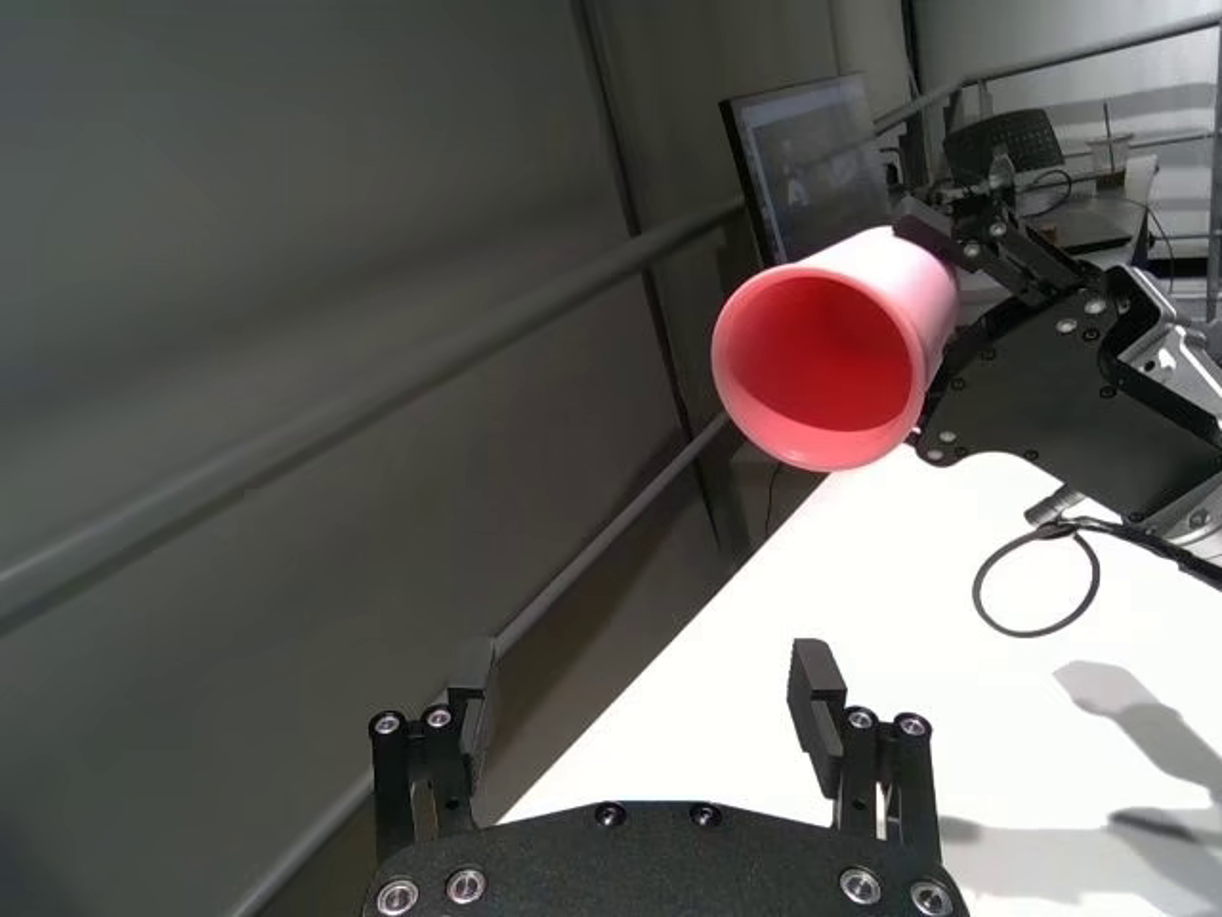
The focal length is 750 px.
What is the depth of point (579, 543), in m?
1.33
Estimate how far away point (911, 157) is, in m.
2.82
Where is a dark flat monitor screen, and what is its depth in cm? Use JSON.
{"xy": [810, 161], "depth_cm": 116.6}
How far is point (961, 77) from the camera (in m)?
3.07
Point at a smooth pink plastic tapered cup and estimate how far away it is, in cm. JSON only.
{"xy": [835, 350], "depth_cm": 27.4}
